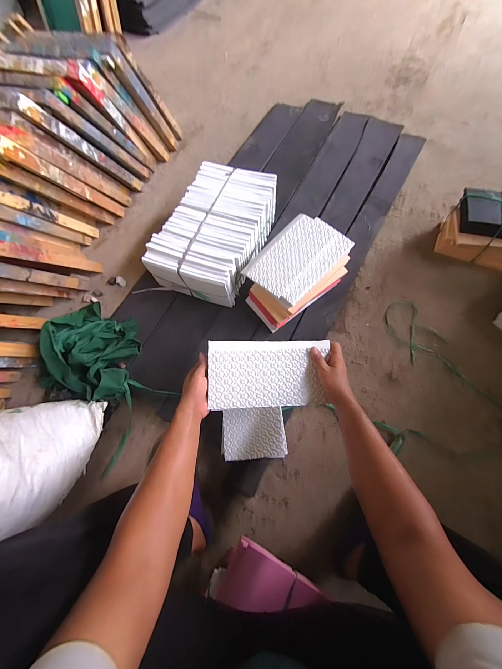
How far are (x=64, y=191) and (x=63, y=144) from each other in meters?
0.141

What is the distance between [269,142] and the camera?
1122 millimetres

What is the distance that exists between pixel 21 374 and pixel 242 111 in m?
1.482

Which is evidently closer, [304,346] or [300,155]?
[304,346]

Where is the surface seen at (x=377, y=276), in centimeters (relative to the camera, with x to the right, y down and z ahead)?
(44.0, -20.0, 88.3)

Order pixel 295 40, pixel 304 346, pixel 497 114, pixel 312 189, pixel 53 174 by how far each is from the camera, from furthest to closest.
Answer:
pixel 295 40, pixel 497 114, pixel 312 189, pixel 53 174, pixel 304 346

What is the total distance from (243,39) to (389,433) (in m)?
2.124

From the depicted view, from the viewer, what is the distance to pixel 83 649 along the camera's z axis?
8.79 inches

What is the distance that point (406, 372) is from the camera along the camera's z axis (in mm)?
775

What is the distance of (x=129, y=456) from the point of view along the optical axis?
751 millimetres

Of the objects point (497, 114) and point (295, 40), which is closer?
point (497, 114)

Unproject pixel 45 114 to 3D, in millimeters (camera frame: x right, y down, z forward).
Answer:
(-563, -604, 696)

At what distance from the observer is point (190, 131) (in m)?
1.226

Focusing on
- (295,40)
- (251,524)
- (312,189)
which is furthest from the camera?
(295,40)

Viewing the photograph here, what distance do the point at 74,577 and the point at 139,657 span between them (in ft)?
0.478

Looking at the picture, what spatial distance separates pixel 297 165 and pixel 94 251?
2.993 ft

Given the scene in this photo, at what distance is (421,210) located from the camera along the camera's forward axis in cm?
98.0

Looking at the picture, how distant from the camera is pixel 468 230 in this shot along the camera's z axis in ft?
2.633

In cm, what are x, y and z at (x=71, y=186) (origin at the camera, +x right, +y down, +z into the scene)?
(-57.8, -47.6, 82.0)

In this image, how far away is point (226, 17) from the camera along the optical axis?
1.551 metres

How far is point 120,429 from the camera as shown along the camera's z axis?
2.637 ft

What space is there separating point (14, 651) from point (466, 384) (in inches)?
40.13

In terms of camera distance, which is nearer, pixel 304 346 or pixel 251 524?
pixel 304 346
